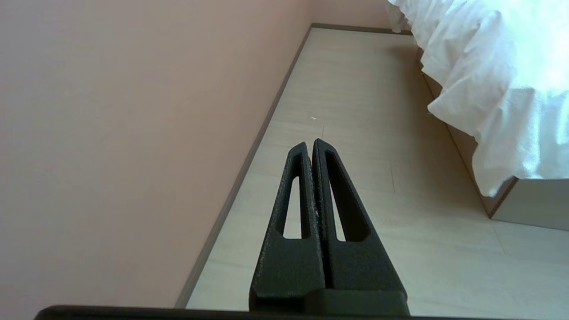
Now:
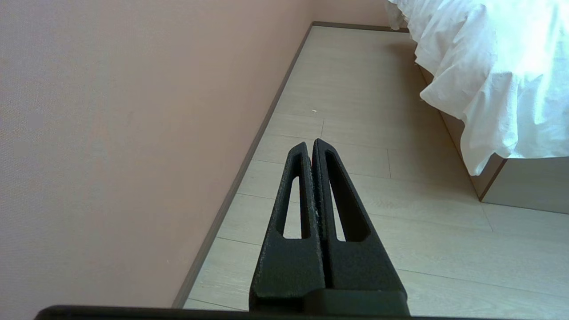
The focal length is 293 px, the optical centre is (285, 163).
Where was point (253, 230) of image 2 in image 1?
[247, 251]
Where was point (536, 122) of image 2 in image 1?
[558, 141]
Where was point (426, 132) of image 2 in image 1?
[430, 142]
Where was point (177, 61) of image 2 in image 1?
[159, 77]
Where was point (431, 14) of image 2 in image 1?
[439, 20]
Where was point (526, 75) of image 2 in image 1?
[550, 91]
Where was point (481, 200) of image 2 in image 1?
[491, 217]
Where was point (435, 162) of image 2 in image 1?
[441, 175]
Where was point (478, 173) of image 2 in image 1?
[492, 195]
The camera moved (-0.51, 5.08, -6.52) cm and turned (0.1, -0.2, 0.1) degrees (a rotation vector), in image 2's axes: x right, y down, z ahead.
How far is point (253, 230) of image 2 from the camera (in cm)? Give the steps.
Same point in image 1: (247, 251)
Lens distortion: small
Without the rotation = (247, 251) rotated by (-0.1, 0.2, -0.1) degrees = (248, 252)
Shift in y = 252 - 230 = 22 px
Pixels from centre = 252 - 163 = 89 px
Depth = (focal length * move down - pixels from centre * move ahead) / shift = (293 * 5.08 - 89 * (-6.52)) / 22 = (1488.44 - (-580.28)) / 22 = 2068.72 / 22 = 94.0 cm
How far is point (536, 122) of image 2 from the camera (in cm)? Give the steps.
Same point in image 1: (558, 141)
Lens distortion: small
Without the rotation = (558, 141) rotated by (-0.1, 0.2, -0.1) degrees = (560, 141)
Shift in x = 560 - 536 = 24 px
Pixels from centre = 560 - 285 = 275 px
Depth = (focal length * move right - pixels from centre * move ahead) / shift = (293 * (-0.51) - 275 * (-6.52)) / 24 = (-149.43 - (-1793)) / 24 = 1643.57 / 24 = 68.5 cm
